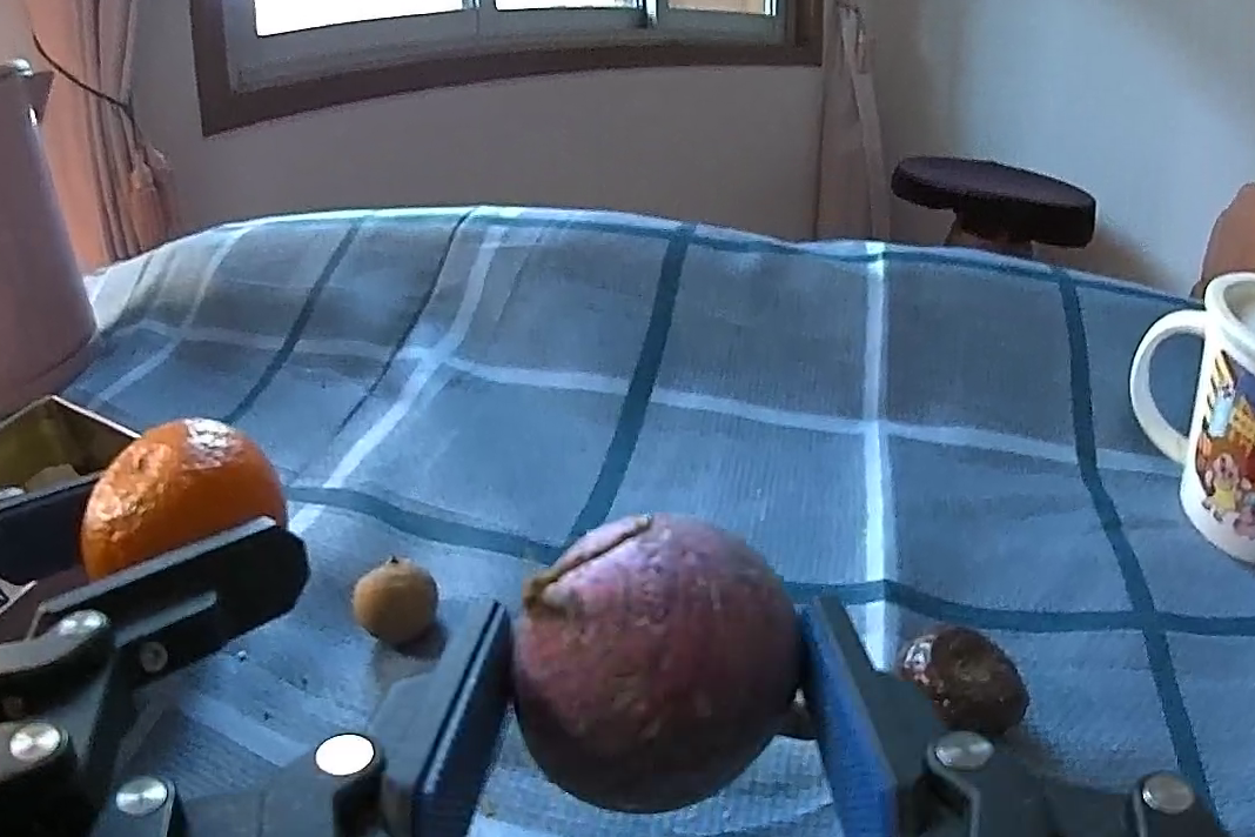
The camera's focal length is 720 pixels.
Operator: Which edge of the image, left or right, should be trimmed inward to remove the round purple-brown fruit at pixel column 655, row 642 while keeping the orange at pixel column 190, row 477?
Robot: right
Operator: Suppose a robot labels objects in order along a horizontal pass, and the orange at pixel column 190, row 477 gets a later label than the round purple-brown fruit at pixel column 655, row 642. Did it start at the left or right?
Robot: right
